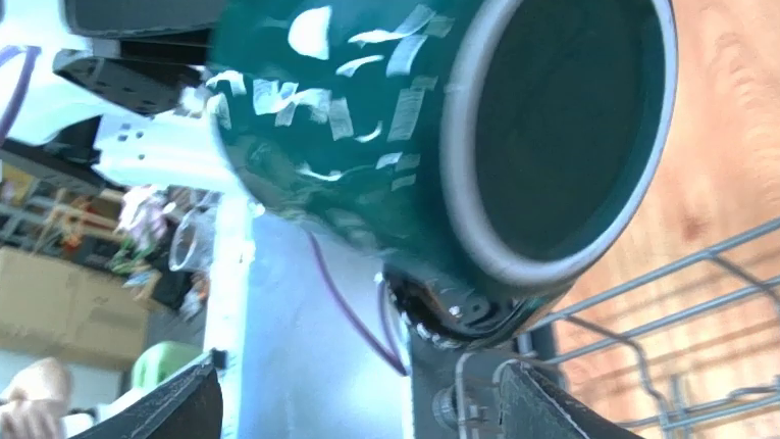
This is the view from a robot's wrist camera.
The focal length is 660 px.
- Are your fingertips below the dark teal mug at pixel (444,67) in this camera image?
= yes
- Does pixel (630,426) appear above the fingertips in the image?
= no
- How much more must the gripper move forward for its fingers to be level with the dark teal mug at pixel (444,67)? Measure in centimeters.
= 3.0
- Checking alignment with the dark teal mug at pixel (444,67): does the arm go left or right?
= right
